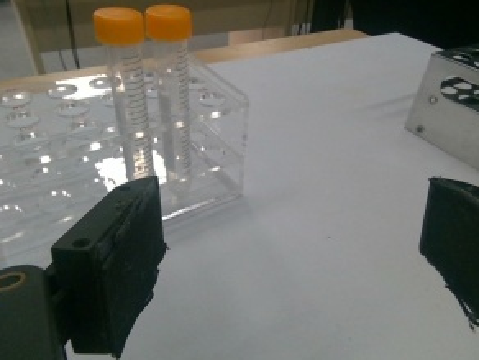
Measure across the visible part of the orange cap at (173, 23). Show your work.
Physical span ≈ 2.0 cm
Edges: (146, 23), (191, 23)
Span in pixels = 191 − 146 = 45 px
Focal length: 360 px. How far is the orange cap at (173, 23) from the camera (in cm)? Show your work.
Depth = focal length × physical span / span in pixels = 360 × 2.0 / 45 = 16.0 cm
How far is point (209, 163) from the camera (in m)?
0.23
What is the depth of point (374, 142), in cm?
32.5
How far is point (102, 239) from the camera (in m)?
0.07
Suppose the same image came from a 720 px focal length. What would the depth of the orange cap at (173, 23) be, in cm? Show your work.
Depth = focal length × physical span / span in pixels = 720 × 2.0 / 45 = 32.0 cm
